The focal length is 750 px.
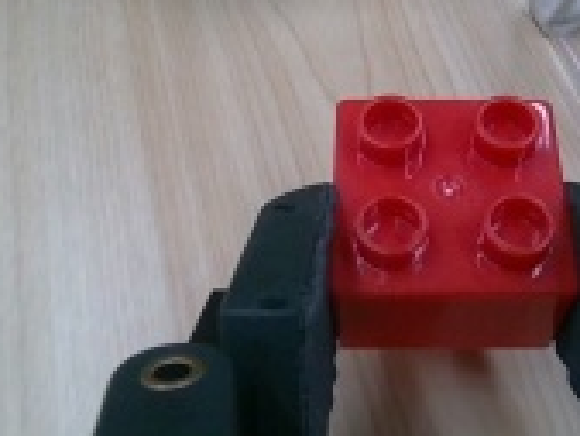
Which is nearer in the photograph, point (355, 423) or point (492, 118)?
point (492, 118)

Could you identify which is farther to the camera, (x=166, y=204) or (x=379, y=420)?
(x=166, y=204)

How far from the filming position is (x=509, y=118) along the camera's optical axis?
9.5 cm

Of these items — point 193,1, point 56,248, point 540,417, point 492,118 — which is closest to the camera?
point 492,118

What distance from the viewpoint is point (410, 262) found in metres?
0.085

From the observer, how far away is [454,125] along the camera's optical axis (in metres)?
0.097

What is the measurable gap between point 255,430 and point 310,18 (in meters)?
0.116

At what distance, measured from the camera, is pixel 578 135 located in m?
0.144

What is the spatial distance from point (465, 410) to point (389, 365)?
0.014m

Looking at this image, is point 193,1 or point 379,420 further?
point 193,1

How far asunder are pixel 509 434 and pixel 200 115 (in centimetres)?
8.6

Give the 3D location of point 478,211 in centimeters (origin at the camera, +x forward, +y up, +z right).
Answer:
(8.9, 0.1, 2.3)

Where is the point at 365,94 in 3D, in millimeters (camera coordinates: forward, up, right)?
(154, 26, 16)

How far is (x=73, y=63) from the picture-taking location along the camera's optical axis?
0.543 feet

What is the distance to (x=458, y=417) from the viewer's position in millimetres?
117

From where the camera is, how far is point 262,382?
0.070 m

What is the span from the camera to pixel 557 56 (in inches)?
6.08

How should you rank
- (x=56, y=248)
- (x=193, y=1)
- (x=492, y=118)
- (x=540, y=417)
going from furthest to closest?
(x=193, y=1) > (x=56, y=248) > (x=540, y=417) > (x=492, y=118)

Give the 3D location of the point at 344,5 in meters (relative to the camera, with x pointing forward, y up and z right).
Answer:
(0.169, 0.049, 0.013)

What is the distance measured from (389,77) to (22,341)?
86 millimetres

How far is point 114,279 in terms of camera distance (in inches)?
5.39

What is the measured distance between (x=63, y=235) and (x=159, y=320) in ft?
0.086

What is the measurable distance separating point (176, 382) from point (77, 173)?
3.56 inches
